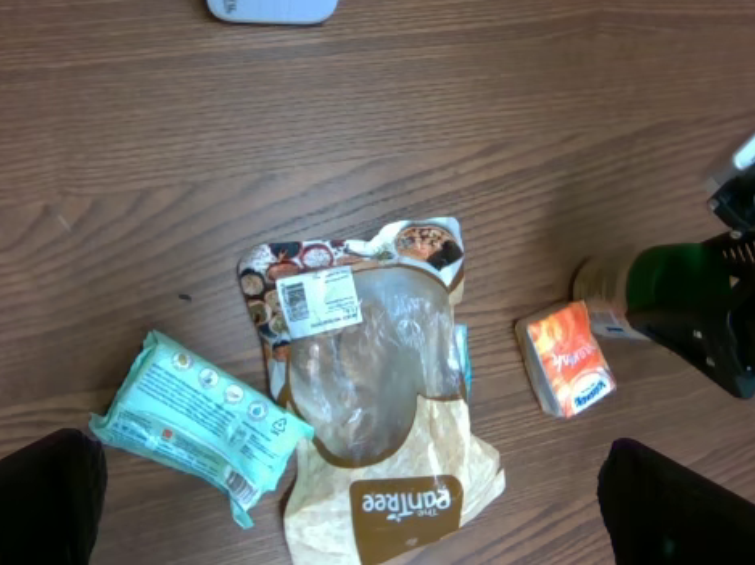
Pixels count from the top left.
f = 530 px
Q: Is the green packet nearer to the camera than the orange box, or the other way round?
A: The green packet
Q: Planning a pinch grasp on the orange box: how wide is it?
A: About 6 centimeters
